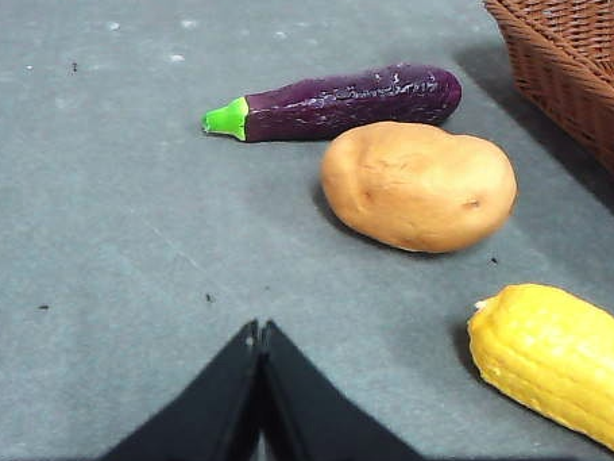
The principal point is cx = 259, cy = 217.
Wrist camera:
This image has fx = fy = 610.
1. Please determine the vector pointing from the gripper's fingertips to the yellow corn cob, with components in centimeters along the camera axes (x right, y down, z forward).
(11.3, 2.6, 8.8)
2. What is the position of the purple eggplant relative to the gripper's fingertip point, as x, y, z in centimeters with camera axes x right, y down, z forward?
(3.2, -9.5, 24.9)
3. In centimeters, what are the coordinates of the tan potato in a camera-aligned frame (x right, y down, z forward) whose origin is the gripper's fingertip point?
(7.4, -4.0, 14.7)
